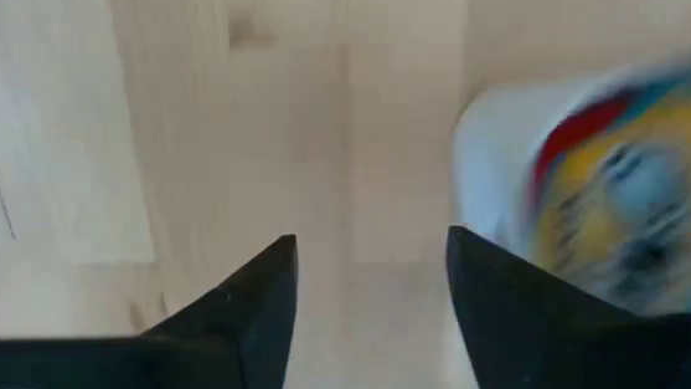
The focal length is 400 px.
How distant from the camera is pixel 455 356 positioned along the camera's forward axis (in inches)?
7.61

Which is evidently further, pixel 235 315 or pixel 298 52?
pixel 298 52

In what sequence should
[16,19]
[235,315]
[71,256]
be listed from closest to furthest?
[235,315], [16,19], [71,256]

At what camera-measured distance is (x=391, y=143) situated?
16.4cm

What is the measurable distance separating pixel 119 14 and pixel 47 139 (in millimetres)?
60

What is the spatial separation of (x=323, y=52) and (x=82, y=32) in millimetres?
93

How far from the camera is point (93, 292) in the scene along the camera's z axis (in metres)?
0.179

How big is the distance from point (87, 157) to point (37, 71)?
37mm

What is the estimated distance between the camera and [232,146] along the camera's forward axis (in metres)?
0.163

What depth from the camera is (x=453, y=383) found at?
19.8cm

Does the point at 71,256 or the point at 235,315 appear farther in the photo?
the point at 71,256

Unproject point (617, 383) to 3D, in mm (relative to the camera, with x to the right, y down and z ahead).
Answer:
(34, 24, 52)

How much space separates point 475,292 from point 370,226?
0.291ft

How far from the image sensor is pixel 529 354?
70 millimetres

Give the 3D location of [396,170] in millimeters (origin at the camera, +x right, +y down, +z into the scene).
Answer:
(21, -10, 167)

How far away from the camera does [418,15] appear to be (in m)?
0.151

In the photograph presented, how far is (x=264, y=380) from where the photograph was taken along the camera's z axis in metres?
0.073

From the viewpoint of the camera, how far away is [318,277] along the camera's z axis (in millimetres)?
180

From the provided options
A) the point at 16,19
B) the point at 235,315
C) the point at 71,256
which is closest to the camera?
the point at 235,315

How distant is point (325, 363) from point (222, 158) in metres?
0.108

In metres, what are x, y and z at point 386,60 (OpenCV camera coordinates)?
(0.016, -0.052, 0.155)

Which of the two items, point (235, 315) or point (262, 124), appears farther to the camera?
point (262, 124)

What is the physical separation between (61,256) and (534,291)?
0.624ft
